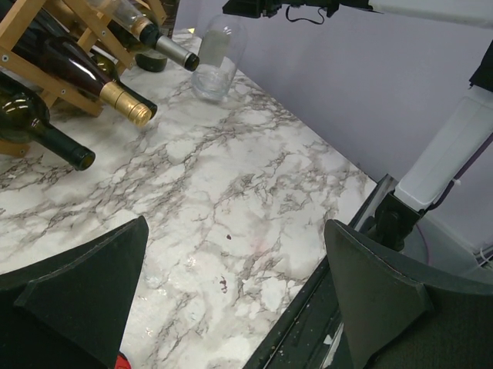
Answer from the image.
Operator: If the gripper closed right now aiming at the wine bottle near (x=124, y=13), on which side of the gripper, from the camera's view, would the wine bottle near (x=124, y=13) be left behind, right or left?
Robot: Left.
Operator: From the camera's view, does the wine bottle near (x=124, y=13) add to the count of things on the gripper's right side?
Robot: No.
